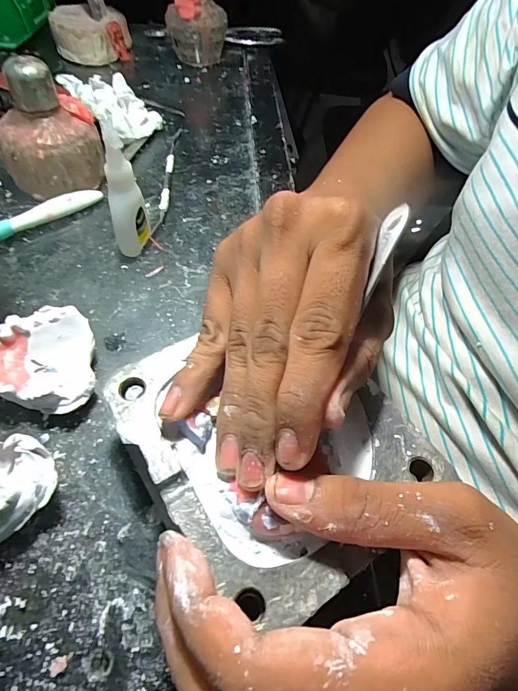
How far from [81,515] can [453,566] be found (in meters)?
0.16

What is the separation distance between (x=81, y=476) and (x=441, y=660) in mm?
166

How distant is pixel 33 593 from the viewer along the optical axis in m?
0.16

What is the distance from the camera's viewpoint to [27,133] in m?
0.28

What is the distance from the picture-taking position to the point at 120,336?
245mm

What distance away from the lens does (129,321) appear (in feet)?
0.83

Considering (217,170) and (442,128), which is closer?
(442,128)

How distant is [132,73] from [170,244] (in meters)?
0.33

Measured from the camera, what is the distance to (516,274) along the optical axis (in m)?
0.22

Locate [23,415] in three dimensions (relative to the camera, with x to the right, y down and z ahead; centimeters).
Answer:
(-12.8, 3.8, 20.8)

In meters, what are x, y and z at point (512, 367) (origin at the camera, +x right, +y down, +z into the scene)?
(0.148, 0.013, 0.224)

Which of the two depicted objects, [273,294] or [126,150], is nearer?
[273,294]

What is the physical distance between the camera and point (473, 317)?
0.25 m

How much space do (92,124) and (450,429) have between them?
0.35m

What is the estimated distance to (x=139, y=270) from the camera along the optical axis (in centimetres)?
27.8

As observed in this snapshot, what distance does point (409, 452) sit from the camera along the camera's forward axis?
0.557 feet

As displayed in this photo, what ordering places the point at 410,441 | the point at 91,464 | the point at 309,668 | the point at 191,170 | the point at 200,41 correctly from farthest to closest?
the point at 200,41, the point at 191,170, the point at 91,464, the point at 410,441, the point at 309,668

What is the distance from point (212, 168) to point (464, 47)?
21.5 centimetres

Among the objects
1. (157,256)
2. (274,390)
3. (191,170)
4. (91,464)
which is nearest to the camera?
(274,390)

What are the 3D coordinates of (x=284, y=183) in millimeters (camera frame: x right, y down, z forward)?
(24, -152, 359)

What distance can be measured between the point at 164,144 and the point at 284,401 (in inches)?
13.50

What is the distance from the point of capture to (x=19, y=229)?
0.28m

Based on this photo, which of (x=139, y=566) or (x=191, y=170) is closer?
(x=139, y=566)
